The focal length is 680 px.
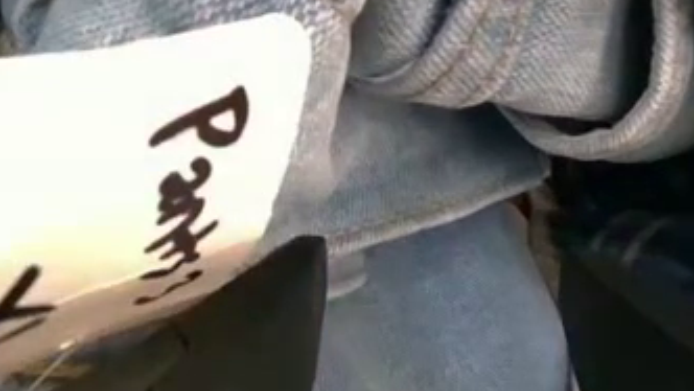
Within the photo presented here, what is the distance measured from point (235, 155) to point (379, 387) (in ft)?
0.256

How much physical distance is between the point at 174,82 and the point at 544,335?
0.126m

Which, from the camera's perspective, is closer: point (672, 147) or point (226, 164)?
point (226, 164)

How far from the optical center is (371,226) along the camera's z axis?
12.2 centimetres

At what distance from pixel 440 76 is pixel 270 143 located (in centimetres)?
2.7

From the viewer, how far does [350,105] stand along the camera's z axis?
10.8 cm

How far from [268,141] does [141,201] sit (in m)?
0.014

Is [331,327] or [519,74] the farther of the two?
[331,327]

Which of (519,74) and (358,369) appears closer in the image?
(519,74)

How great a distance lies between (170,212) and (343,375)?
0.071 metres

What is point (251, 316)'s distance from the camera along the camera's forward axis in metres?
0.077

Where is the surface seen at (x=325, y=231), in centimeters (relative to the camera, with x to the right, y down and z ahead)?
(-0.4, 0.6, 11.4)

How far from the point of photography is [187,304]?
8.0cm

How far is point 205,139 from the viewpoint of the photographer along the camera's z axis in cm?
6.5

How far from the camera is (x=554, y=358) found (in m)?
0.158

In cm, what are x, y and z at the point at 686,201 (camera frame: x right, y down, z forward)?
(8.5, 0.2, 16.6)

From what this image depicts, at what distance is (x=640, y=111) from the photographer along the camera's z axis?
10.0 centimetres

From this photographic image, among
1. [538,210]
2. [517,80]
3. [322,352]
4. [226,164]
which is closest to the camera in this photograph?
[226,164]

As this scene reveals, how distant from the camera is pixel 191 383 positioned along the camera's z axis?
0.062m

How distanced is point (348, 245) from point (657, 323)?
5.7 cm

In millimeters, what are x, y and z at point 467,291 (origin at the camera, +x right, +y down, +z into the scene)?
(28, 22, 155)

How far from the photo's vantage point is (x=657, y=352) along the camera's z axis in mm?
74

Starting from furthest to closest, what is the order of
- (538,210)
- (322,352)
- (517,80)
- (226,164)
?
(538,210) → (322,352) → (517,80) → (226,164)
